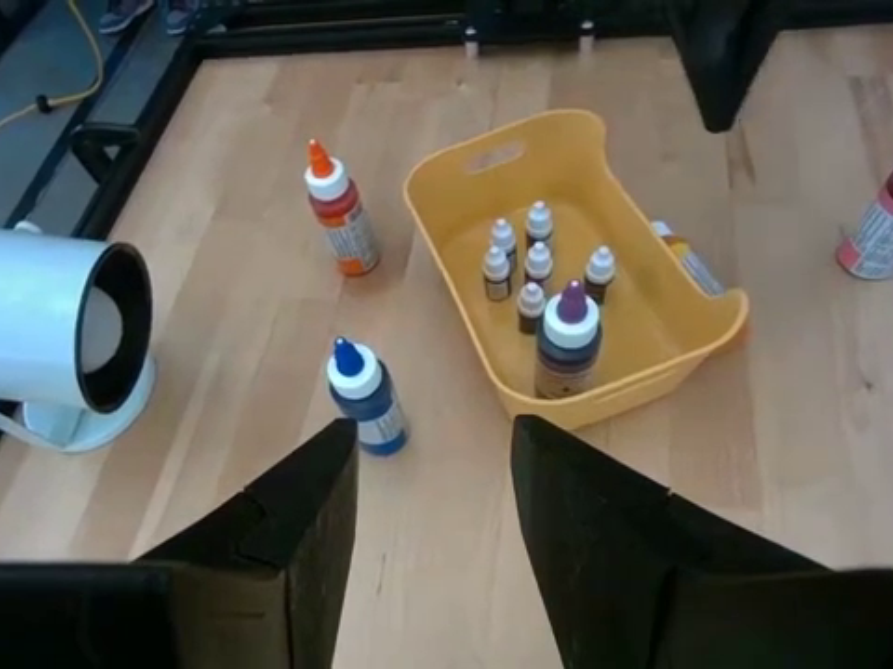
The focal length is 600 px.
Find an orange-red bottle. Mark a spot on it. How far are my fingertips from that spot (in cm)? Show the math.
Where the fingertips would meet: pixel (443, 445), depth ≈ 11.0 cm
Orange-red bottle: pixel (337, 207), depth ≈ 41.4 cm
Forward = object depth - fingertip depth = 41.4 - 11.0 = 30.4 cm
Right of the fingertips ≈ -4.4 cm
Down from the fingertips ≈ -11.1 cm
Straight-line distance = sqrt(forward^2 + right^2 + down^2) = sqrt(30.4^2 + (-4.4)^2 + (-11.1)^2) = 32.7 cm
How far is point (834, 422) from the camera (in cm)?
35.1
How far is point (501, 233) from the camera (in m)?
0.415
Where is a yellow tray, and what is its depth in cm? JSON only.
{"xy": [533, 160], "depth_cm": 41.8}
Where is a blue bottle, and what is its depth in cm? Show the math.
Position in the image: (358, 374)
Edges: (340, 411), (391, 380)
Span in pixels = sqrt((391 - 340)^2 + (411 - 380)^2) = 60 px
True span ≈ 3.3 cm
Distance = focal length * true span / span in pixels = 600 * 3.3 / 60 = 33.0 cm
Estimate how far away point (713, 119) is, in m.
0.312
